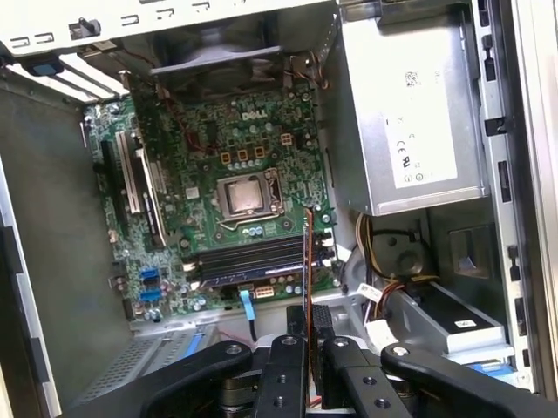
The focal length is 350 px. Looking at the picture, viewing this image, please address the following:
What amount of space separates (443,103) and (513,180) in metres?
0.07

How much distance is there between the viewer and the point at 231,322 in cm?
40.3

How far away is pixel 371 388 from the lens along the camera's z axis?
8.6 cm

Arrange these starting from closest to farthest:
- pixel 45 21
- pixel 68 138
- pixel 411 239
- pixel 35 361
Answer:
pixel 45 21
pixel 35 361
pixel 68 138
pixel 411 239

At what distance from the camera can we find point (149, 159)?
304 millimetres

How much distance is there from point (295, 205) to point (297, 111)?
3.97 inches

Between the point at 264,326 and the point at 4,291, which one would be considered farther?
the point at 264,326

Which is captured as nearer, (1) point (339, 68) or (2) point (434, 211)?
(1) point (339, 68)

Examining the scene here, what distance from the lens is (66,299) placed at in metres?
0.30

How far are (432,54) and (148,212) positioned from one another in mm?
255

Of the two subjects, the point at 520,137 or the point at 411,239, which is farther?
the point at 411,239

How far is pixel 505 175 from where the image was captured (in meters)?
0.22

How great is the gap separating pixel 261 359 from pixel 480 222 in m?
0.21

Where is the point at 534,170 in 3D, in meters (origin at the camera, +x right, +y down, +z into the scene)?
(0.161, -0.027, 0.214)

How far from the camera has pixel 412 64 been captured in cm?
22.5

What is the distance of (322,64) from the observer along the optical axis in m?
0.30

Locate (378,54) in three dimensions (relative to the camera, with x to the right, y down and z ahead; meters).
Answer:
(0.065, -0.104, 0.224)

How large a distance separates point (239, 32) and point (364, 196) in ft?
0.46

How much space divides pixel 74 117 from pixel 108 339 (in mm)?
233

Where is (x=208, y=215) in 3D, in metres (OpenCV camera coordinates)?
(-0.078, 0.003, 0.379)

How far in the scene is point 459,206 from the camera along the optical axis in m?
0.29

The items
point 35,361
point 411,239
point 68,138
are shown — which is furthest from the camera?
point 411,239

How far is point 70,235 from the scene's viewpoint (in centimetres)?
31.8
